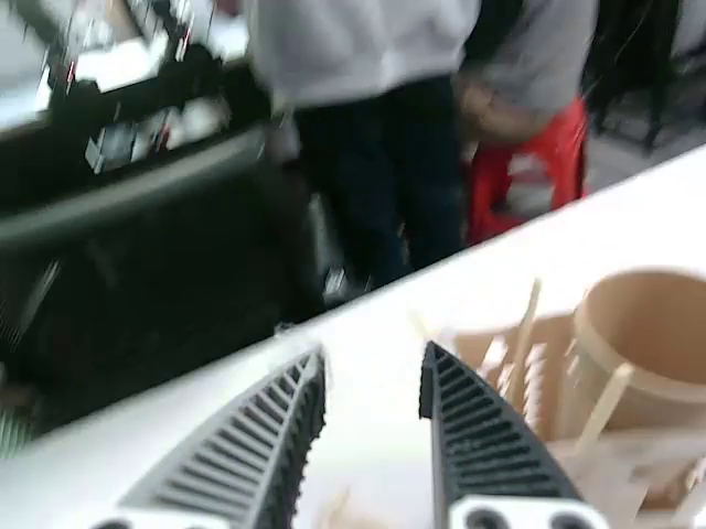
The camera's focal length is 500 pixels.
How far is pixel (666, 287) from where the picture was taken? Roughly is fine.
~24 centimeters
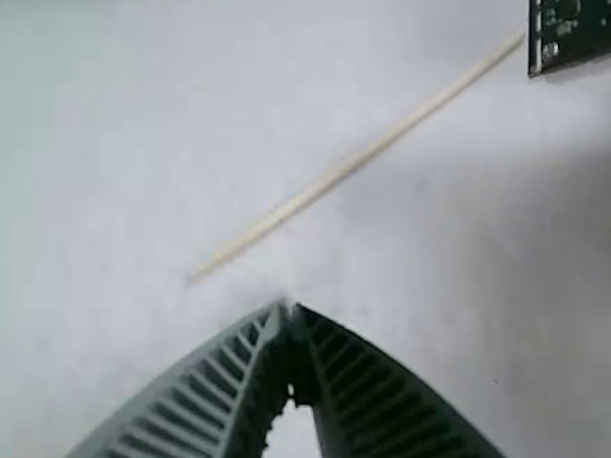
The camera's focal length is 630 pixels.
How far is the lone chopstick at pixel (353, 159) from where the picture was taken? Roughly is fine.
~28 centimeters
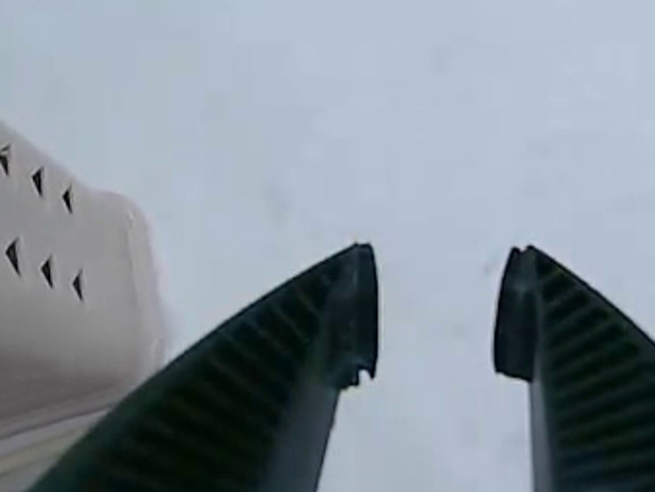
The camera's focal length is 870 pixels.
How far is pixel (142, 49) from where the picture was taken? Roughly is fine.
~34 centimeters
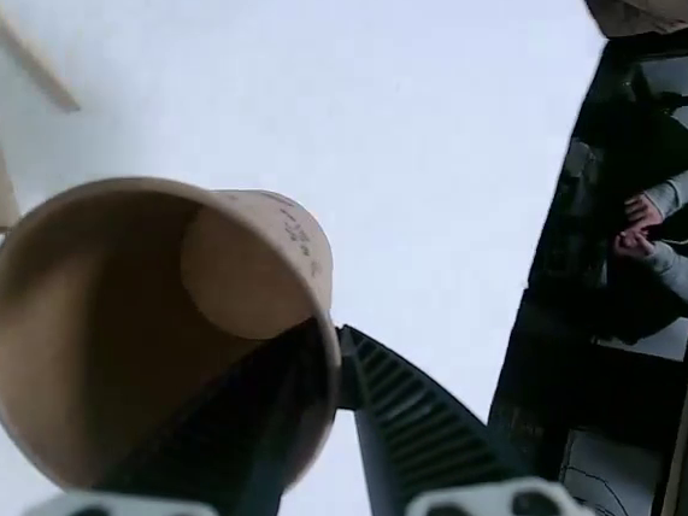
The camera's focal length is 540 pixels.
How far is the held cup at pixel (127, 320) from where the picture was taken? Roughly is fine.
~16 centimeters
